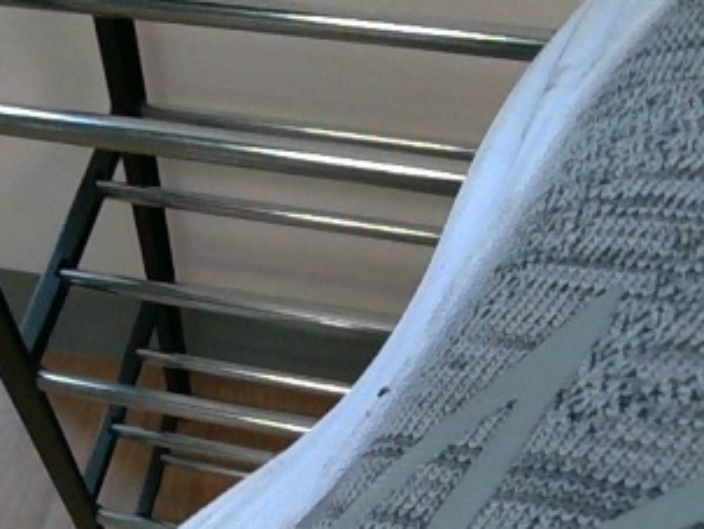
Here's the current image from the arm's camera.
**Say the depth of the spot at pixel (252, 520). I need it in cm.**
~11.8 centimeters

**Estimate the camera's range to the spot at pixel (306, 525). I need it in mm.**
~97 millimeters

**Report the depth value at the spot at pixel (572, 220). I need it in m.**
~0.112 meters

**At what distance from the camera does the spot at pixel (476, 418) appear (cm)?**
~9.3 centimeters

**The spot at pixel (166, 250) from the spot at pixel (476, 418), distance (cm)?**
~49.8 centimeters

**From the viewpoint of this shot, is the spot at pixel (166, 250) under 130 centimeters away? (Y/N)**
Y

